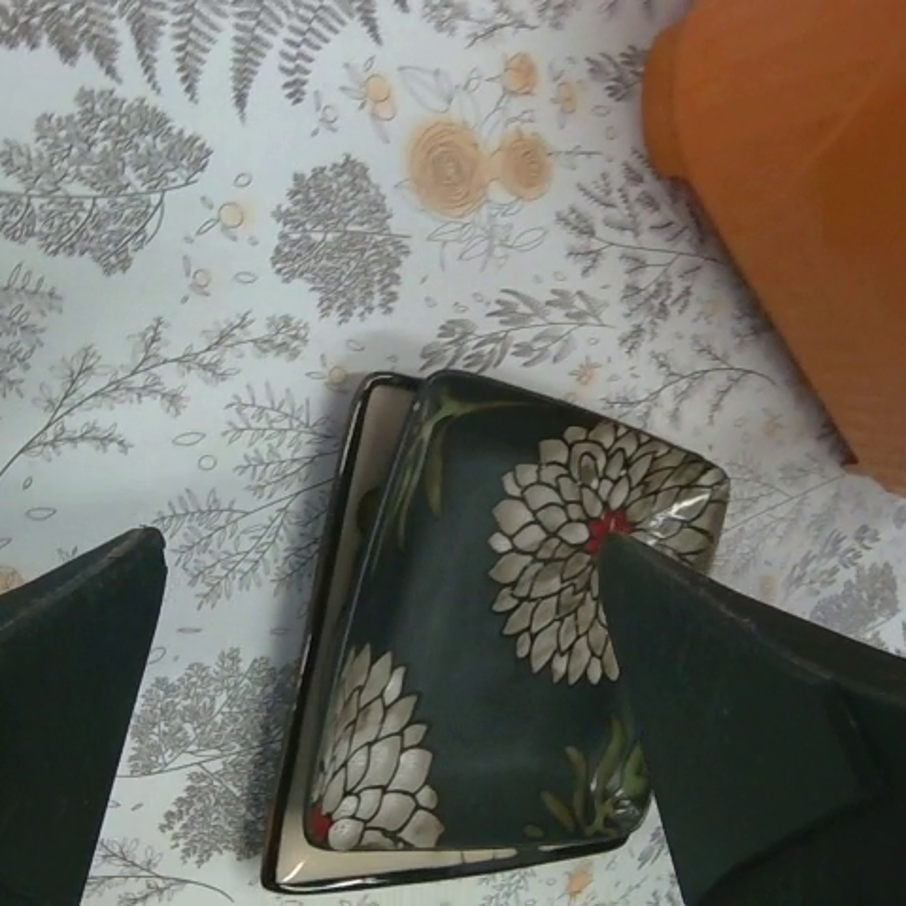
the dark floral square plate at column 299, row 867 lateral side	left
